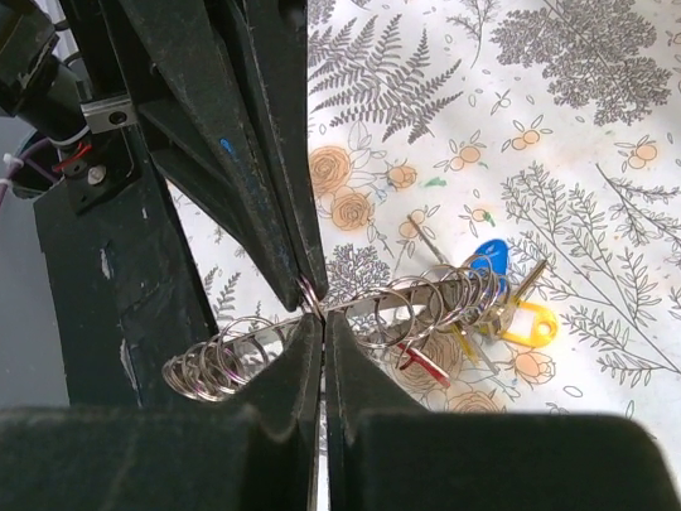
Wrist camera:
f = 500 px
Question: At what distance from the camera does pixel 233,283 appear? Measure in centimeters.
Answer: 33.5 cm

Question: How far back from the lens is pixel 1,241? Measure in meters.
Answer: 0.451 m

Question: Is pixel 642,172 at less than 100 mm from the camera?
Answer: No

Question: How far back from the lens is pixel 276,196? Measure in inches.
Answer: 5.4 in

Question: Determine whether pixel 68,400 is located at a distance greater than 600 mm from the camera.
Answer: No

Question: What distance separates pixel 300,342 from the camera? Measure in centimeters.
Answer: 11.3 cm

